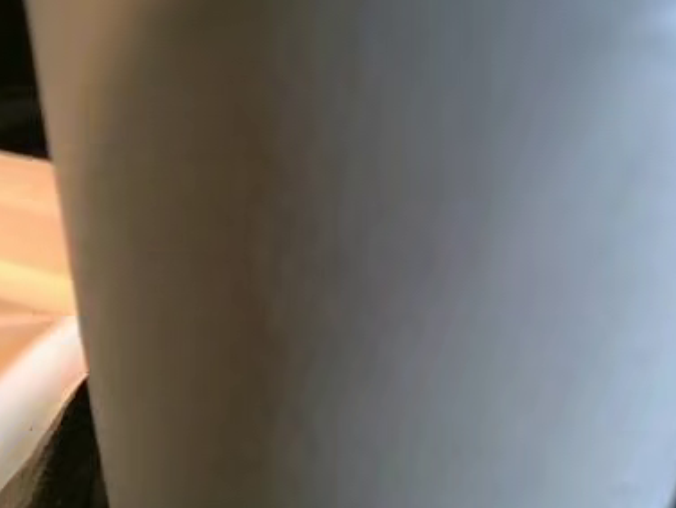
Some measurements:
**Tell me how far into the scene pixel <468, 130> sits, measured from the camera. In inches, please. A rough figure will do. Just the number.**
2

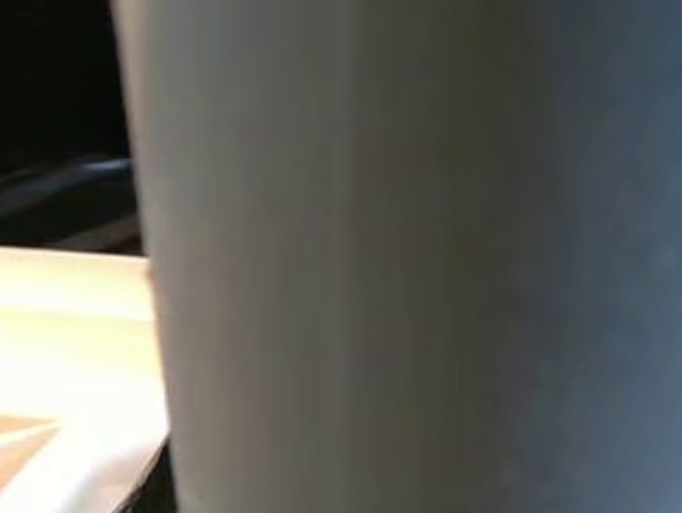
**Tell me how far into the scene pixel <312, 135> sits, measured from the camera. In inches, please. A rough figure will do. Just the number.**
2

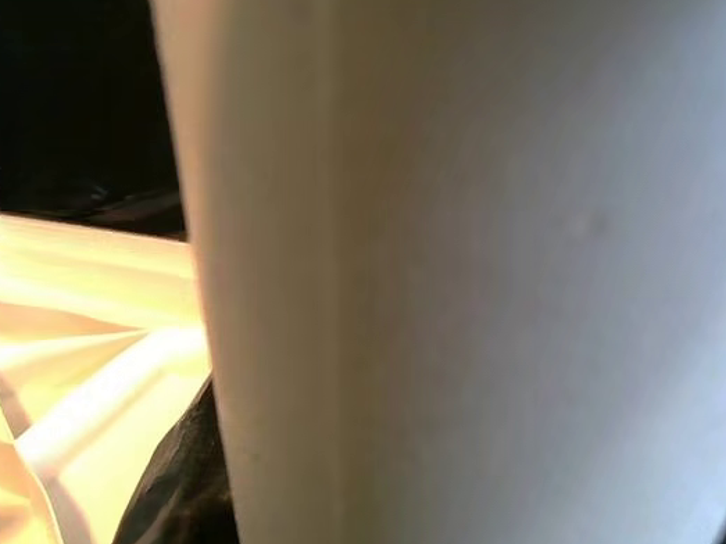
**Tell me how far into the scene pixel <310, 446> sits, measured from the camera. In inches, please. A rough figure will do. Just the number.**
2

